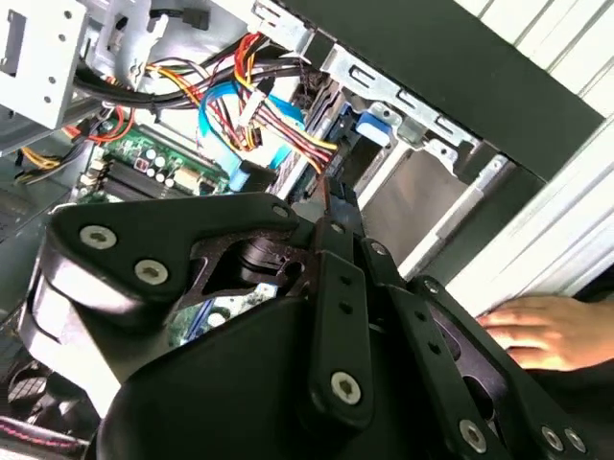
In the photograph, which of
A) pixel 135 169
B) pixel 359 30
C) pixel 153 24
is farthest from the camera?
pixel 135 169

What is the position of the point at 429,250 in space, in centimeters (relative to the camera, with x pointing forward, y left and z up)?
(20.8, -6.8, -1.2)

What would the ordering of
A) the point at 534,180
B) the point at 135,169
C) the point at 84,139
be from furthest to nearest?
the point at 135,169
the point at 84,139
the point at 534,180

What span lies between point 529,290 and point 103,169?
456 millimetres

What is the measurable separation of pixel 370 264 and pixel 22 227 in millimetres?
312

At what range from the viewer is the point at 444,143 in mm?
188

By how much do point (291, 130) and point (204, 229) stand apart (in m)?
0.110

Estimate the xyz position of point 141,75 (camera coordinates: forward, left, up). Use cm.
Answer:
(26.5, 11.5, 10.8)

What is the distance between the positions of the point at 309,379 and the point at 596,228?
17.31 inches

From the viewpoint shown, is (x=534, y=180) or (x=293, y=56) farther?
(x=293, y=56)

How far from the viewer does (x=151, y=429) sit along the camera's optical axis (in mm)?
52

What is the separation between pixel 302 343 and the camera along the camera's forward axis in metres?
0.077

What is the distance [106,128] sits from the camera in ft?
1.070

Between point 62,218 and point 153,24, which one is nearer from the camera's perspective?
point 62,218

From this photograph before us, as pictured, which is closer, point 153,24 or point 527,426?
point 527,426

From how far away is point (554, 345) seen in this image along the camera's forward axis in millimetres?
392

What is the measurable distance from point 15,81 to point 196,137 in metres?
0.174

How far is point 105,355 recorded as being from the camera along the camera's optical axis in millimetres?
65

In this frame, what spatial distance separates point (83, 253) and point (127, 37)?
245 millimetres

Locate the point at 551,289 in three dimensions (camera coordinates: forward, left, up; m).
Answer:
(0.423, -0.277, -0.069)

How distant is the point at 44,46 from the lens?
0.165 metres

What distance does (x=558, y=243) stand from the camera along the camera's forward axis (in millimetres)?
396

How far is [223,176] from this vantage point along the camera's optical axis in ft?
1.160
